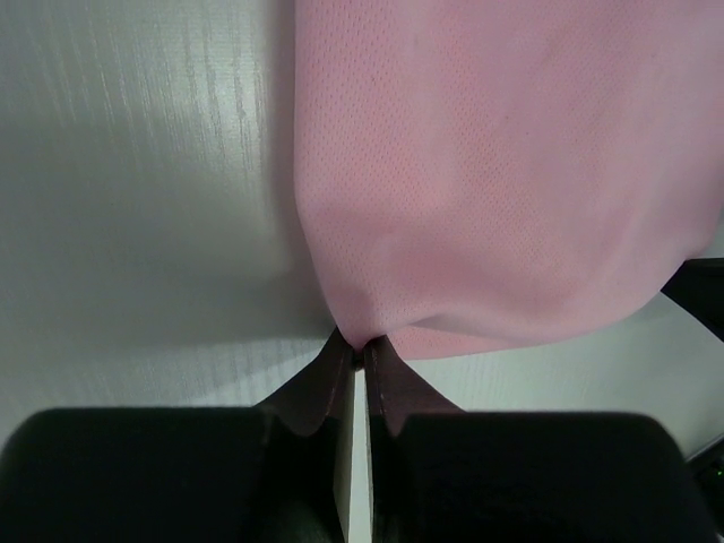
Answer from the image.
i need the depth for the pink shirt at (509, 170)
[A] 8.2 cm
[B] 13.9 cm
B
Report the depth difference of the spot at (653, 304) with respect to the spot at (162, 294).
[A] 6.2 cm
[B] 28.0 cm
[C] 59.3 cm
[D] 13.2 cm
D
How far away does the spot at (88, 324) sit from the point where this was shot?
[A] 11.0 cm
[B] 6.4 cm
[C] 18.8 cm
A
